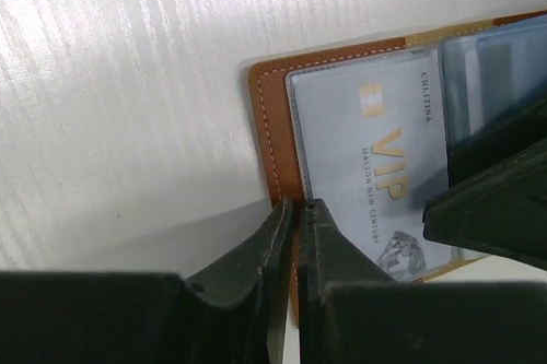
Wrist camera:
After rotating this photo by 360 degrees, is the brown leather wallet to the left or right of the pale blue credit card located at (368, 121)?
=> left
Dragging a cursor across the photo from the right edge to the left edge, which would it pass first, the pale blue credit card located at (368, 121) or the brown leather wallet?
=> the pale blue credit card
